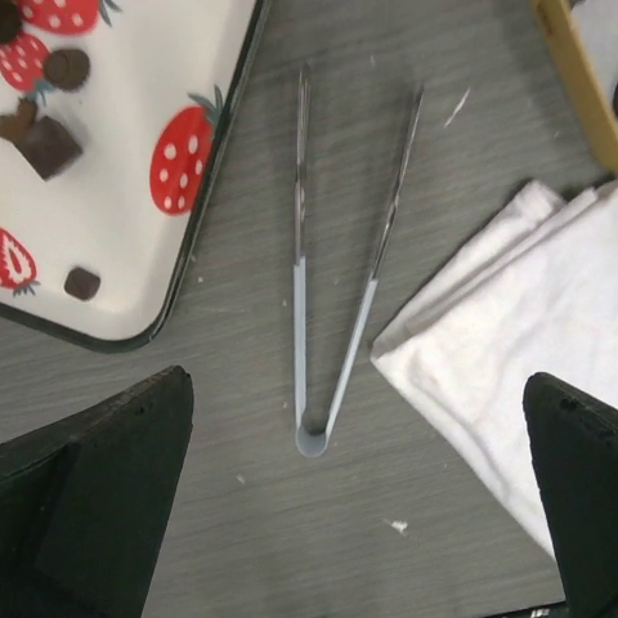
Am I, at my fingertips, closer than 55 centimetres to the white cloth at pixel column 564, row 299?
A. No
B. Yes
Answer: B. Yes
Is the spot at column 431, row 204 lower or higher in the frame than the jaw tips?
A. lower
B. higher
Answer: B. higher
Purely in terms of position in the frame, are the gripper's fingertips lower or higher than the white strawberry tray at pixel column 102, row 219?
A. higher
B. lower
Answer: B. lower
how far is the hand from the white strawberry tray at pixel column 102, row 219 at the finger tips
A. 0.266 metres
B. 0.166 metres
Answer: A. 0.266 metres
